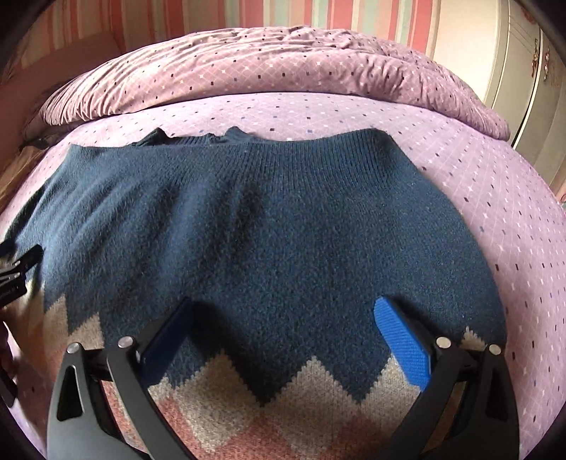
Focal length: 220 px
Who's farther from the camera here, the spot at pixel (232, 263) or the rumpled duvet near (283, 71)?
The rumpled duvet near (283, 71).
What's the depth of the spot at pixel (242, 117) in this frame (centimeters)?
31.3 centimeters.
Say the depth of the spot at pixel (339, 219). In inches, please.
5.7 inches.
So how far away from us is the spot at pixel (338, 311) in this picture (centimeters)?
10.4 centimeters.
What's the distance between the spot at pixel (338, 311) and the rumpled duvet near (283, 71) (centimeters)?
47.2 centimeters.
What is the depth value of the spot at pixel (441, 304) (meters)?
0.097 meters.
